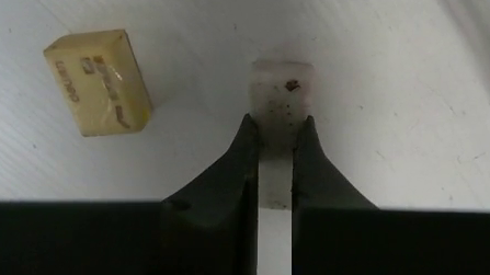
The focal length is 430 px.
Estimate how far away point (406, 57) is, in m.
0.135
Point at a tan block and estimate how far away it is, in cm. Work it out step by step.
Location: (98, 81)
Opposite edges: (82, 33), (116, 134)
Span in the image = √((116 - 82)² + (134 - 33)²) = 107 px
Actual span ≈ 3.4 cm
Distance from the camera = focal length · actual span / span in the image = 430 · 3.4 / 107 = 13.7 cm
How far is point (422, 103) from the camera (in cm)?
14.3
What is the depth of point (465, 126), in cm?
14.7
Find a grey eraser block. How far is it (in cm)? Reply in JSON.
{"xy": [282, 89], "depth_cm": 13.7}
